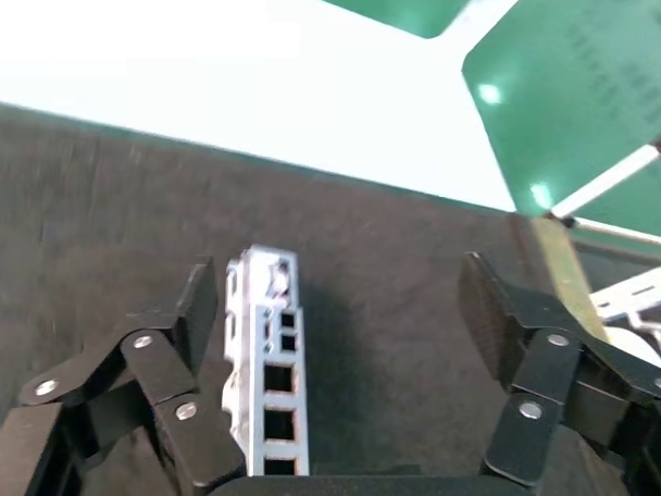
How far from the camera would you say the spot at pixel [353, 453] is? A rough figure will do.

0.25 meters, roughly.

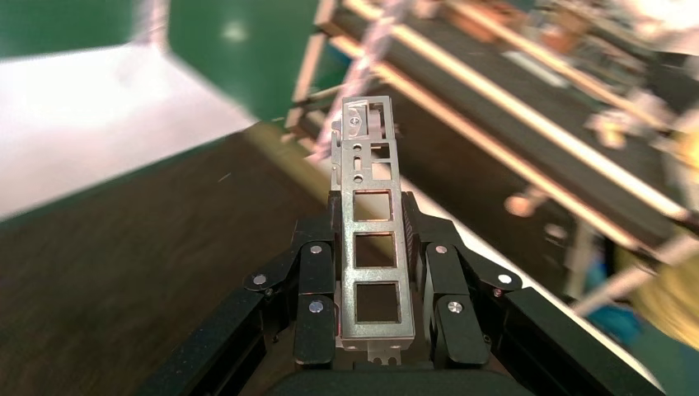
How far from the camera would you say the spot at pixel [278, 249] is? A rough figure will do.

0.39 meters, roughly.

